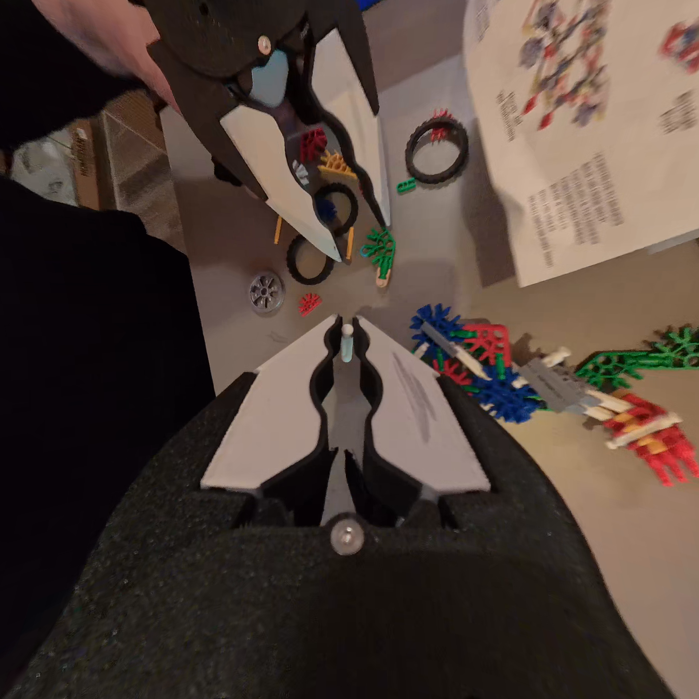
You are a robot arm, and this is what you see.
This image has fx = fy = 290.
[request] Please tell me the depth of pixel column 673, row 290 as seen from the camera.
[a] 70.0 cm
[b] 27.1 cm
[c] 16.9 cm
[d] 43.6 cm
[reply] [c]
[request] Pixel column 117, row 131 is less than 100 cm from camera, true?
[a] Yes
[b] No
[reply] [b]
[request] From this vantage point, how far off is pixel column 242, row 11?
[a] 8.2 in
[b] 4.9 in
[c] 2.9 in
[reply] [b]
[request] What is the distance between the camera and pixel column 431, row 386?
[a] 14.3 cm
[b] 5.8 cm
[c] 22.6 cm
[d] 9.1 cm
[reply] [d]
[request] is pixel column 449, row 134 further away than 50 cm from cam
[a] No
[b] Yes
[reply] [a]
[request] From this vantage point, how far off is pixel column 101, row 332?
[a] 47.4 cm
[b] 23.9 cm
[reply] [b]
